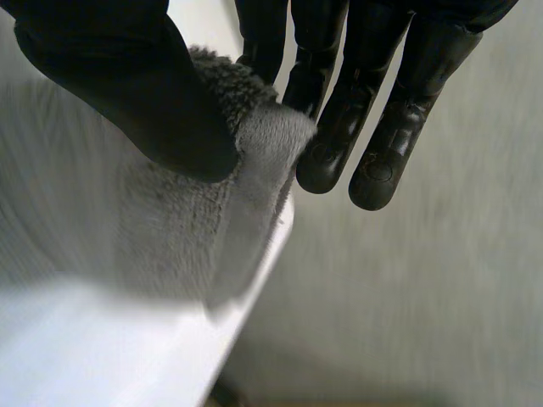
The Euclidean distance from the surface at (504, 183) to the surface at (513, 81) measures 0.19 m.
From the surface at (479, 151) to the surface at (511, 97) it is 0.10 m.
In this image, the depth of the surface at (511, 97) is roughly 0.59 m.
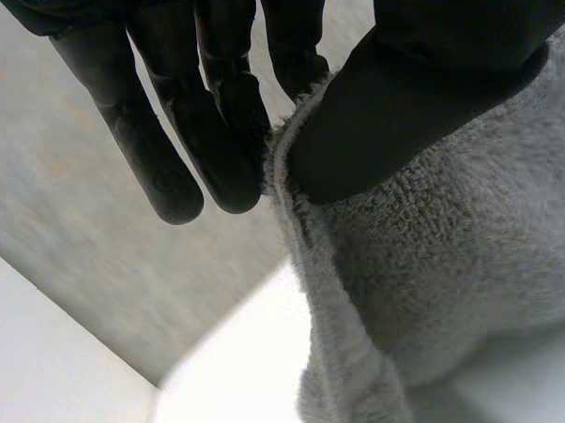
The Euclidean distance from the surface at (80, 165) to the surface at (17, 369) measures 0.33 m.
From the surface at (108, 182) to the surface at (234, 414) it is 0.44 m.
In this image, the depth of the surface at (234, 414) is roughly 0.51 m.
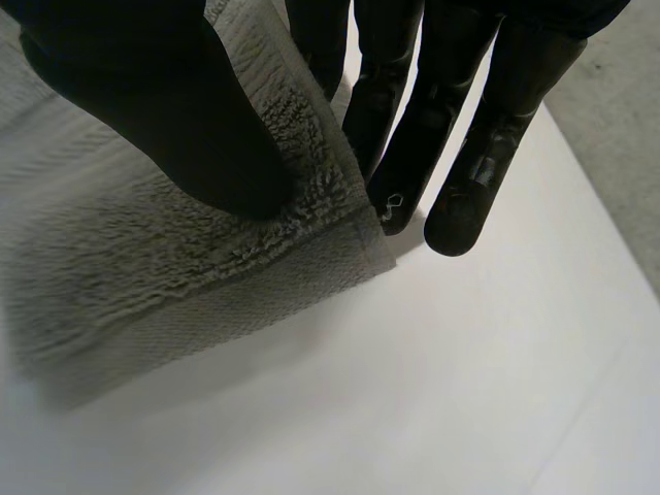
The Euclidean distance from the surface at (639, 72) to the surface at (553, 278) measures 0.31 m.
From the surface at (625, 179) to the surface at (580, 69) it is 0.17 m.
In this image, the depth of the surface at (580, 69) is roughly 0.56 m.
